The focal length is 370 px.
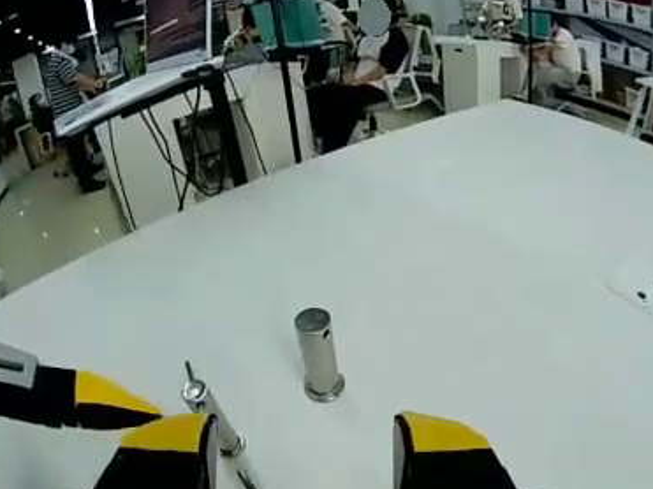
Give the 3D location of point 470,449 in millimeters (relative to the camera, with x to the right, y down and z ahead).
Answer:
(38, 51, 79)

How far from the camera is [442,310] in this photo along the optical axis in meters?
0.28

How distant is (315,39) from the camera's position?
1.53m

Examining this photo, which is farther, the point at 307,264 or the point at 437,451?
the point at 307,264

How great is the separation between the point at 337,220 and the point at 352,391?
0.22 m

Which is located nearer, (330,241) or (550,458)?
(550,458)

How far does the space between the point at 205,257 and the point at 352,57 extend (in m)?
2.29

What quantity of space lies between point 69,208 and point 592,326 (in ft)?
10.95

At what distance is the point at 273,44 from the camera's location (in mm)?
1584

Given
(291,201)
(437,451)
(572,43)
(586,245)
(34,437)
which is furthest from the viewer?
(572,43)

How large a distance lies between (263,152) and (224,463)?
2028 mm

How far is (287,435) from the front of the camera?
0.664 feet

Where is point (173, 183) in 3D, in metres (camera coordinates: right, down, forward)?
(-0.827, -0.337, 1.891)

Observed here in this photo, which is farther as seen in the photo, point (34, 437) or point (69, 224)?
point (69, 224)

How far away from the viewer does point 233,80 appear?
1860mm

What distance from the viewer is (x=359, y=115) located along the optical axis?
223.0cm

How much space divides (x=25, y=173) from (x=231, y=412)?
526.6cm

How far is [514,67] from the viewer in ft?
10.02

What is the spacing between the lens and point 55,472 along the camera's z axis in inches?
6.59

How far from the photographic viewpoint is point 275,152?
2.10m

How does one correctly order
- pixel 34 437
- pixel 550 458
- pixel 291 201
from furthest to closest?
pixel 291 201 > pixel 34 437 > pixel 550 458

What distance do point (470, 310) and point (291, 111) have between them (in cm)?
163.7

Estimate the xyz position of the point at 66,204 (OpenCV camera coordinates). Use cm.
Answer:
(-226.3, -36.5, 267.4)
